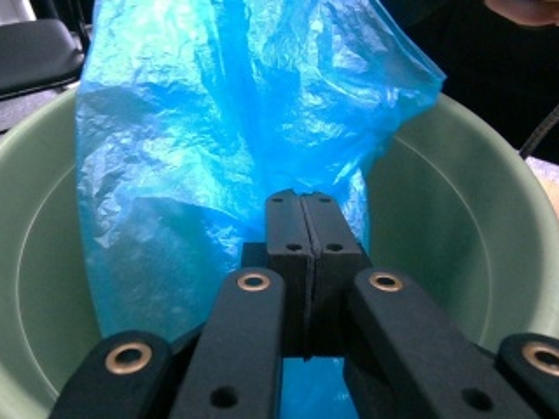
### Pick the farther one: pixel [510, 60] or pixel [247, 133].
Pixel [510, 60].

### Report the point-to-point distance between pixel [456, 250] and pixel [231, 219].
Around 11.8 cm.

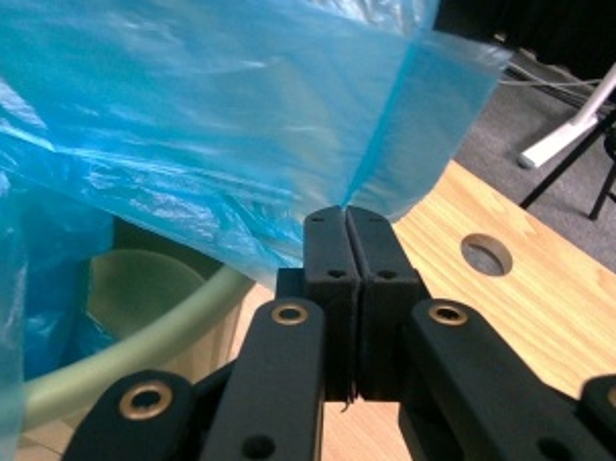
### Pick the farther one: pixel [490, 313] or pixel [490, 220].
Pixel [490, 220].

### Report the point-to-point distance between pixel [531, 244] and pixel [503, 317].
Around 10.0 cm.

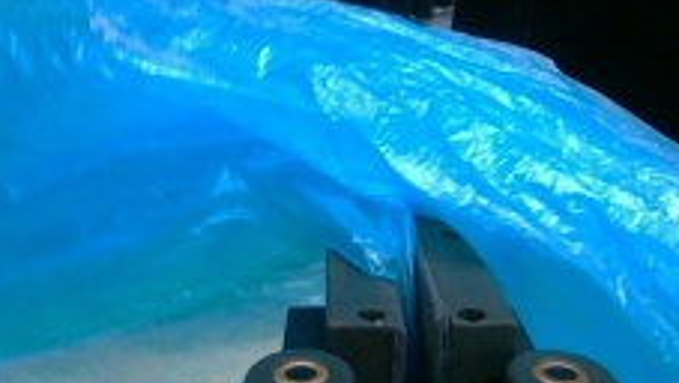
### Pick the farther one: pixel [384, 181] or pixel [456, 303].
Pixel [384, 181].

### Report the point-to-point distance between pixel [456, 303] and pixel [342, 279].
Around 1.8 cm.

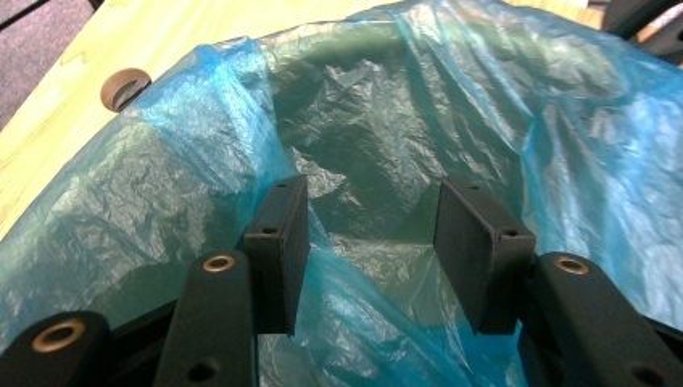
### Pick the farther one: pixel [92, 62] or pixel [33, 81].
Pixel [33, 81].

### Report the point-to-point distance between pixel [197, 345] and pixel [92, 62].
Around 40.0 cm.

